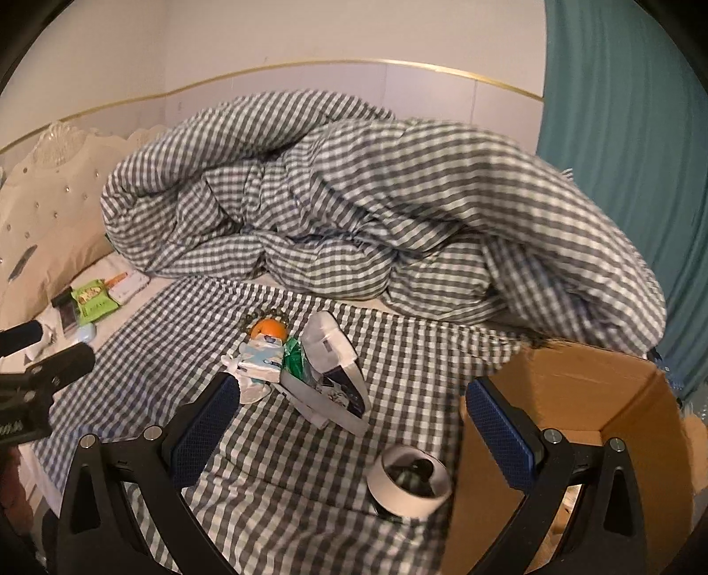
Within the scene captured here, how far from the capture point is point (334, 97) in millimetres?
444

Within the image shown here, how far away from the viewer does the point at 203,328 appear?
0.43 metres

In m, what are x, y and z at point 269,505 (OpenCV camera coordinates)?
(-0.089, 0.218, 0.215)

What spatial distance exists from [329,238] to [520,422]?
1.510 ft

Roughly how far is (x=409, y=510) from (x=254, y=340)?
0.28m

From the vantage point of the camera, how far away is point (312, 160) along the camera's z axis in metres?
0.40

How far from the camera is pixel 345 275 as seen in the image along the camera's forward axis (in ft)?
1.56

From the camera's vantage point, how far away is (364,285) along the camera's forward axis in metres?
0.47

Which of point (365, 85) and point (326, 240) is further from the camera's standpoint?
point (365, 85)

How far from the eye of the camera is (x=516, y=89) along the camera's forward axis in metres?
0.78

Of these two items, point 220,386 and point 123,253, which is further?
point 123,253

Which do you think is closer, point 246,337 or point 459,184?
point 459,184

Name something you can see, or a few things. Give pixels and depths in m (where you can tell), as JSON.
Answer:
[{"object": "tape roll", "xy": [409, 482], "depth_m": 0.238}, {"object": "cardboard box", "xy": [588, 419]}]

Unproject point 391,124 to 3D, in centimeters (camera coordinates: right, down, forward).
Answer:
(5.5, -25.6, 34.4)

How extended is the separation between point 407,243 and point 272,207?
0.26 meters

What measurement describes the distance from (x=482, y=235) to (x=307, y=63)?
1.20 metres

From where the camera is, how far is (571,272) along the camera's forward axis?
0.809 ft

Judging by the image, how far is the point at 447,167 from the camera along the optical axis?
1.045 feet
